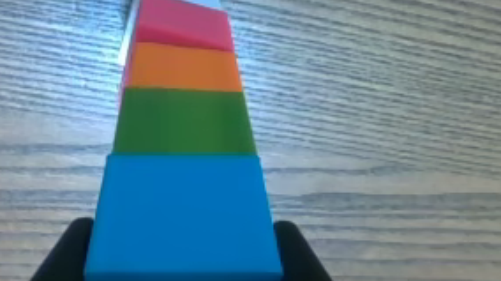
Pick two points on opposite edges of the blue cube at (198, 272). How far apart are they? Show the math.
True size ≈ 2.6 cm
Edge pixels: (85, 272), (281, 272)
Apparent size = 281 - 85 = 196 px
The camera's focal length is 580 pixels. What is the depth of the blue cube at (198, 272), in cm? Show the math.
Depth = focal length × true size / apparent size = 580 × 2.6 / 196 = 7.7 cm
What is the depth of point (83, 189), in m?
0.226
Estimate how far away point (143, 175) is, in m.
0.094
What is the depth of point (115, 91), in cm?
20.8
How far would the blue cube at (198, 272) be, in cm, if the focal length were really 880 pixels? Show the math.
Depth = focal length × true size / apparent size = 880 × 2.6 / 196 = 11.7 cm
